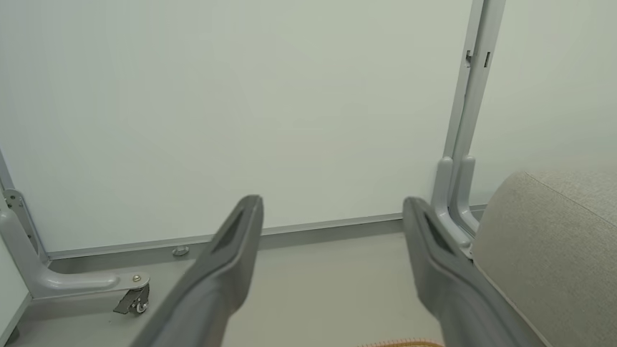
At what distance from the camera does the spot at x=56, y=262 appear?
A) 777 mm B) 264 mm C) 453 mm D) 154 mm
Answer: A
Tell me: the spot at x=484, y=151 or the spot at x=513, y=199, which is nearer the camera?
A) the spot at x=513, y=199 B) the spot at x=484, y=151
Answer: A
Need depth of the spot at x=607, y=30 from the camera.
A) 380 mm B) 817 mm C) 1759 mm
Answer: B
Tell me: the spot at x=533, y=227 or the spot at x=321, y=146, which is nearer the camera?
A) the spot at x=533, y=227 B) the spot at x=321, y=146
Answer: A
If I'm looking through this camera, how far away is the spot at x=466, y=124?
A) 1211 mm B) 851 mm C) 1722 mm
Answer: B
how far is the spot at x=607, y=30 from the spot at x=466, y=124 in real life
A) 418 mm B) 697 mm
Answer: A
